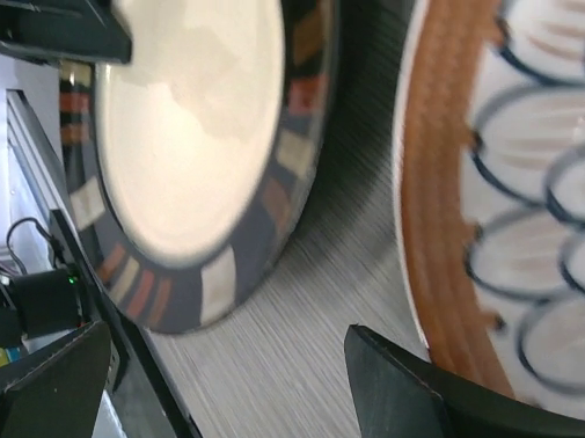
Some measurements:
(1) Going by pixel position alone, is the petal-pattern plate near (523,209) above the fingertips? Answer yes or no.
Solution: Yes.
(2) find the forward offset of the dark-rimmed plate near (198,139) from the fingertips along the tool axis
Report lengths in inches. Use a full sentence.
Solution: The along-axis distance from the fingertips to the dark-rimmed plate near (198,139) works out to 4.1 in.
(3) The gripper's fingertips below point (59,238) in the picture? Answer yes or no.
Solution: Yes.
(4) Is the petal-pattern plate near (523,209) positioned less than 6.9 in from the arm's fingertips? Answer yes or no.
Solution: yes
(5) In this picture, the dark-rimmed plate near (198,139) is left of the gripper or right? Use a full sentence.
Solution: Horizontally, the dark-rimmed plate near (198,139) is offset from the gripper to the left.
